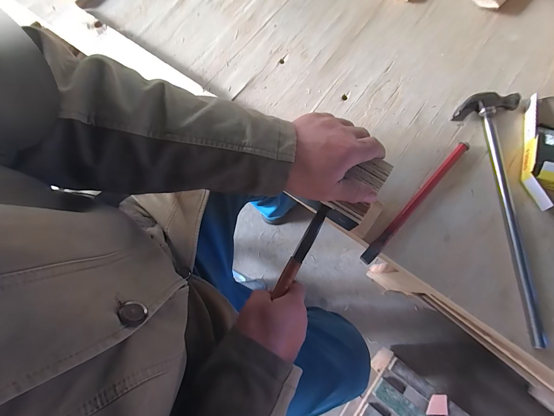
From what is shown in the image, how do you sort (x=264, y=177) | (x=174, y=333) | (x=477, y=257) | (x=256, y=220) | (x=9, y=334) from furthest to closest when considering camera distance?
(x=256, y=220)
(x=477, y=257)
(x=264, y=177)
(x=174, y=333)
(x=9, y=334)

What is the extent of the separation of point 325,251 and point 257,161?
79.1 centimetres

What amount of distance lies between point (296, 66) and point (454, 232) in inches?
14.57

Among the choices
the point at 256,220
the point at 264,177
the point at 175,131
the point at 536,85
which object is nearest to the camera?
the point at 175,131

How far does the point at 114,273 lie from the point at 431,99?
1.674 feet

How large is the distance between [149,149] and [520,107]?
0.56 m

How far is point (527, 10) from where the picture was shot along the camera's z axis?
510mm

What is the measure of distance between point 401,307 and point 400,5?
0.87m

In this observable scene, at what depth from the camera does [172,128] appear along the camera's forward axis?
0.27 m

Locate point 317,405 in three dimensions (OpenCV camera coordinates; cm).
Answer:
(6.8, 33.0, 45.9)

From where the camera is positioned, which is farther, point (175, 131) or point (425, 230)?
point (425, 230)

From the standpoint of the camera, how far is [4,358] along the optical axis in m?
0.14

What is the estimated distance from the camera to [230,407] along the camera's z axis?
0.867 ft

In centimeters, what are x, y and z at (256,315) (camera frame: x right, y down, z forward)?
(-2.3, 11.9, 30.4)

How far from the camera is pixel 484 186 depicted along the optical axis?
0.41 m

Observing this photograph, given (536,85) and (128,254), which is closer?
(128,254)

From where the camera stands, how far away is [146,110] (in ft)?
0.86

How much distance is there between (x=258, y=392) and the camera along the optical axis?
268 millimetres

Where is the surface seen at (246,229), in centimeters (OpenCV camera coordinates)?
(-11.5, 8.3, 104.5)

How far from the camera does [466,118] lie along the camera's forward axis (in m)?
0.45

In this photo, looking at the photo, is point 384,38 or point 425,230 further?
point 384,38

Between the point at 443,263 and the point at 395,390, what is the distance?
0.61 m

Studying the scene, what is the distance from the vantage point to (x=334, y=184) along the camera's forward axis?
0.30m
